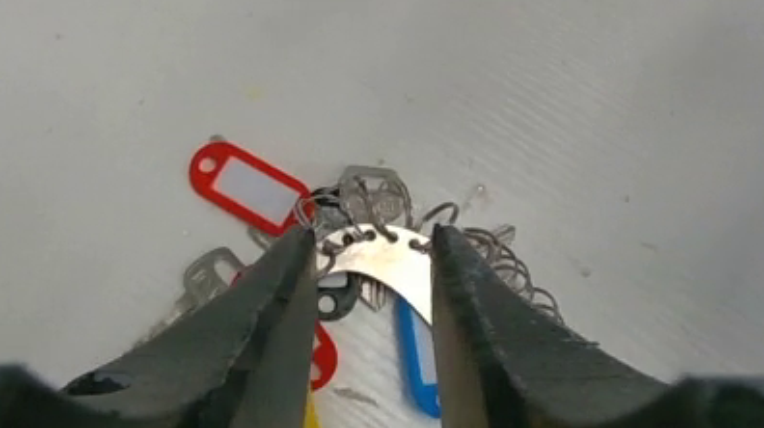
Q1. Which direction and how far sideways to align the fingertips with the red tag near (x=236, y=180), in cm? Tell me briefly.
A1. Estimate: 5.3 cm left.

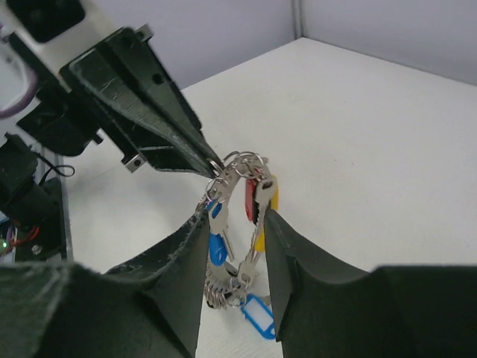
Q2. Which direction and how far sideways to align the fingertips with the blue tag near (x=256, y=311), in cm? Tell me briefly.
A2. Estimate: 1.8 cm right.

